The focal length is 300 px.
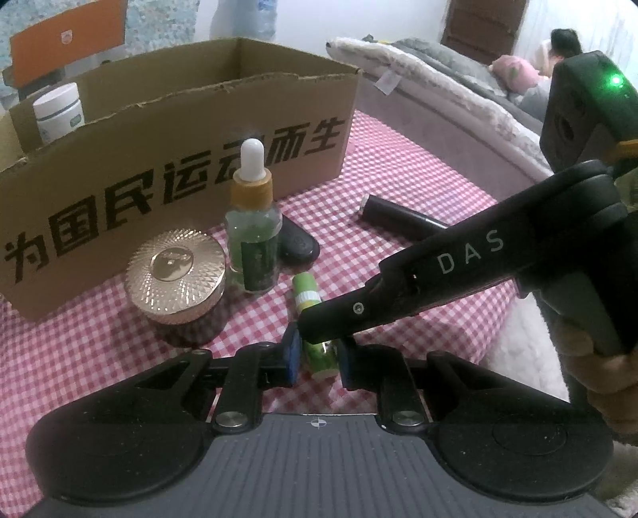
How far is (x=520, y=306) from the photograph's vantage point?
267mm

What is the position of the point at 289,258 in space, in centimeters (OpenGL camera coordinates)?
(-2.1, 0.2, -20.0)

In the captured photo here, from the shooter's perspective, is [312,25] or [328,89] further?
[312,25]

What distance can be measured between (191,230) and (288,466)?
0.14m

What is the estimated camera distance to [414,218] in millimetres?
234

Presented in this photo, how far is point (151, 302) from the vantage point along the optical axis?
127 mm

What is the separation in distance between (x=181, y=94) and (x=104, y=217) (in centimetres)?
8.3

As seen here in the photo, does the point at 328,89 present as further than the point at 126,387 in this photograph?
Yes

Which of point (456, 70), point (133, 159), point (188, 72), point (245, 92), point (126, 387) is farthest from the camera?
point (456, 70)

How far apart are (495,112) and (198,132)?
1.768ft

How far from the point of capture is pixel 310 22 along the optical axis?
1523 mm

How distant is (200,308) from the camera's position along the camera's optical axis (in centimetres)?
13.6

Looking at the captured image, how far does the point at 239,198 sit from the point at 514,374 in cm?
26.6

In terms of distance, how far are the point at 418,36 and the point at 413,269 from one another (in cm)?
302.3

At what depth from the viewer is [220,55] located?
0.29 meters

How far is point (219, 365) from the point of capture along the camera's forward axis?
9.3 centimetres

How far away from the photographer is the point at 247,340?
0.17m

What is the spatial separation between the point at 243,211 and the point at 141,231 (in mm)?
82

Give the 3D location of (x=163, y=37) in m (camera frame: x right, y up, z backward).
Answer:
(-0.870, 1.241, -1.125)

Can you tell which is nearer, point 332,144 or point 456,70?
point 332,144

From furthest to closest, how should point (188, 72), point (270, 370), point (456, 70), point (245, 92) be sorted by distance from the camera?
point (456, 70)
point (188, 72)
point (245, 92)
point (270, 370)

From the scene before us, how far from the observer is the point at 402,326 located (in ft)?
0.61

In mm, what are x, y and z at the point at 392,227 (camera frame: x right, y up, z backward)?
(59, 28, -242)
